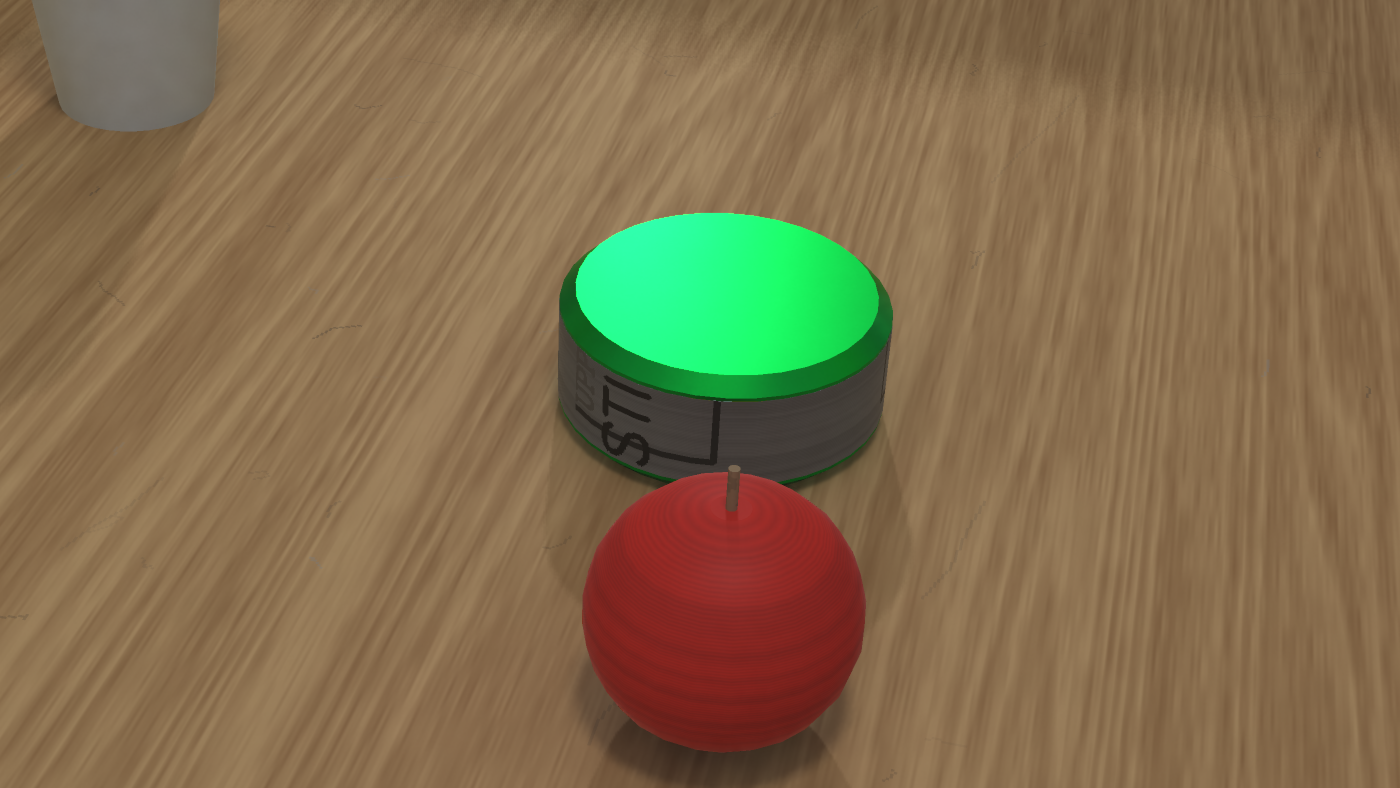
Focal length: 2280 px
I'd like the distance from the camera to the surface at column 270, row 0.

Around 78.3 cm

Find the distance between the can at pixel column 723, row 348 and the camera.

Around 55.6 cm

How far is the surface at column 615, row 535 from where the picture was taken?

Around 47.6 cm

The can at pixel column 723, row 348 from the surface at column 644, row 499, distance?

Around 8.4 cm

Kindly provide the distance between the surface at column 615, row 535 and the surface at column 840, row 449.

Around 10.8 cm

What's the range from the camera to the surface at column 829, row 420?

Around 55.9 cm

